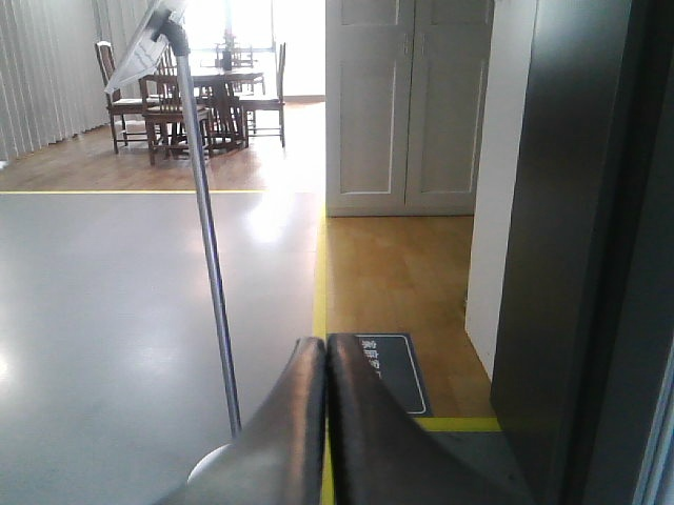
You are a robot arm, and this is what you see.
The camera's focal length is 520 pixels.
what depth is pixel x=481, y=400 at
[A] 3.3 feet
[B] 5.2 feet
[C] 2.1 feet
[B]
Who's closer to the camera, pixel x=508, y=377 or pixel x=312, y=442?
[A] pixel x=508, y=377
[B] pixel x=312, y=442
[B]
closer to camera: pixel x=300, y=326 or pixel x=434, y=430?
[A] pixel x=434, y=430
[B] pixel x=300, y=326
[A]
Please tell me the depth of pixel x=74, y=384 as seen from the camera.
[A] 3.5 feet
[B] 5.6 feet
[B]
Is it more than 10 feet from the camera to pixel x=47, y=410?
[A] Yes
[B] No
[B]
